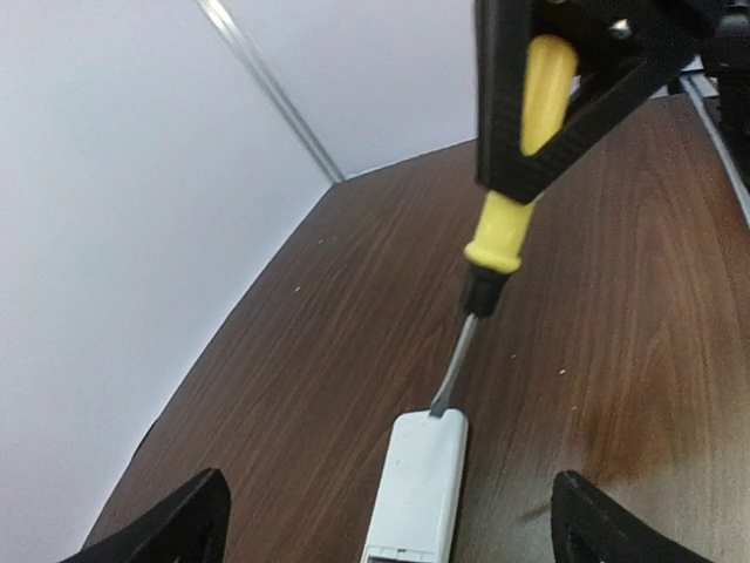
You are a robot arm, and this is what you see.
<question>Would the hand remain short of the screwdriver located at 493,251 following a 4 cm forward move along its axis?</question>
<answer>Yep.</answer>
<question>Tell me whether the screwdriver located at 493,251 sits left of the fingers.</question>
<answer>Nope.</answer>
<question>Aligning with the white remote control located at 413,522. Lateral correction? Vertical correction?</question>
<answer>1.5 cm to the right, 12.6 cm down.</answer>
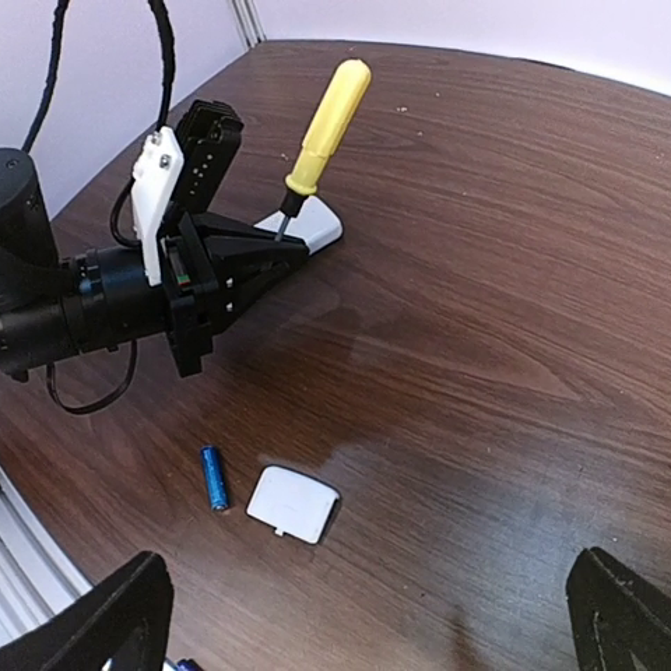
<question>Would the hand remain short of the battery located at 211,464 following a 36 cm forward move along its axis?</question>
<answer>Nope.</answer>
<question>Tell me whether the battery located at 211,464 sits left of the fingers.</question>
<answer>Yep.</answer>
<question>Aligning with the screwdriver located at 348,84. Lateral correction? Vertical correction?</question>
<answer>1.0 cm to the left, 11.5 cm up.</answer>
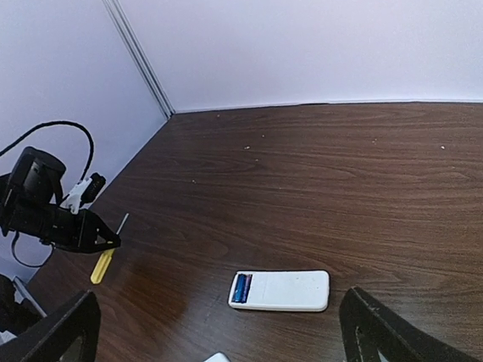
<question>Would the hand remain short of the white remote control located at 256,290 following a 9.4 cm forward move along its axis?</question>
<answer>Yep.</answer>
<question>Tell me whether the yellow-handled screwdriver located at 103,262 sits left of the fingers.</question>
<answer>Yep.</answer>
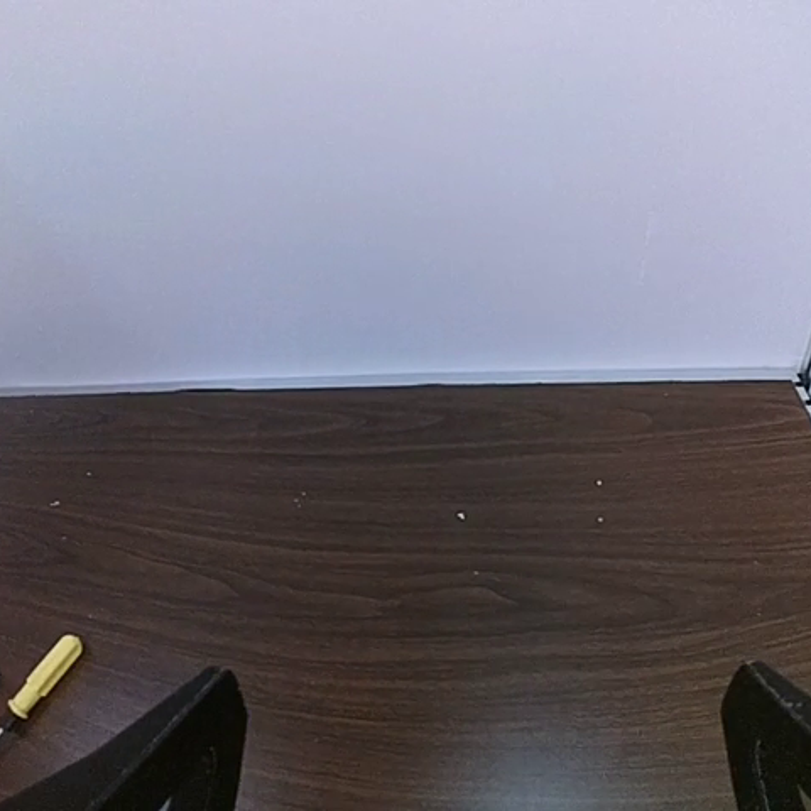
<question>Would the hand remain short of the screwdriver located at 65,654 following a 8 cm forward move along its axis?</question>
<answer>Yep.</answer>
<question>Tell me whether the screwdriver located at 65,654 sits left of the fingers.</question>
<answer>Yep.</answer>
